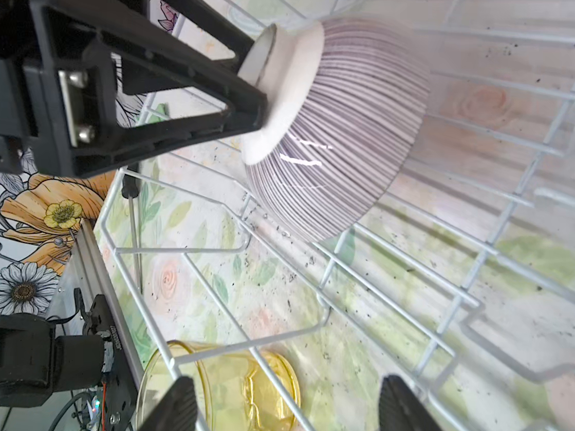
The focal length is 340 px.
The left-right offset of the ribbed bowl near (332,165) with respect to the end effector is 2 centimetres right.
Along the camera's viewing axis, the ribbed bowl is 14 centimetres out.
